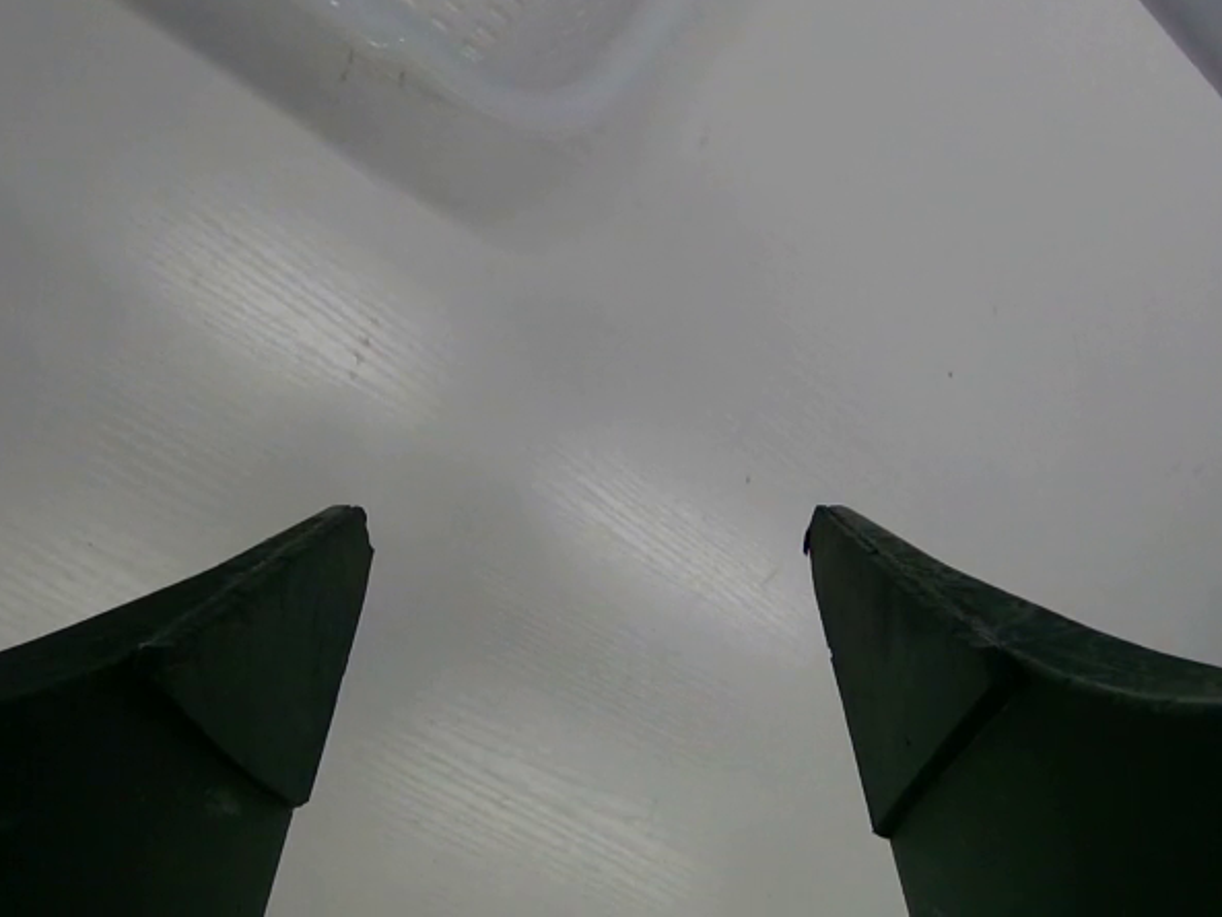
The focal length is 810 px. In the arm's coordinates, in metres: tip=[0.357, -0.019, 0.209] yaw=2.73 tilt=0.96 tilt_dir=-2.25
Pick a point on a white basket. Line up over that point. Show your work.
White basket: at (528, 21)
Where the gripper would land: (442, 482)
Error right in the image ≈ 0.033 m
Error up in the image ≈ 0.190 m
Image right, in the arm's axes = (cos(yaw), sin(yaw)) = (cos(2.73), sin(2.73)) = (-0.916, 0.400)
Image up, in the arm's axes = (-sin(yaw), cos(yaw)) = (-0.400, -0.916)
Move = error right × image right + error up × image up = 0.033 × (-0.916, 0.400) + 0.190 × (-0.400, -0.916) = (-0.106, -0.161) m
Target = tip + move = (0.357, -0.019) + (-0.106, -0.161) = (0.251, -0.180) m
Distance to move = √((-0.106)² + (-0.161)²) = 0.193 m
Lined up before moving (within 0.02 m)? 0.193 ≥ 0.02, so no
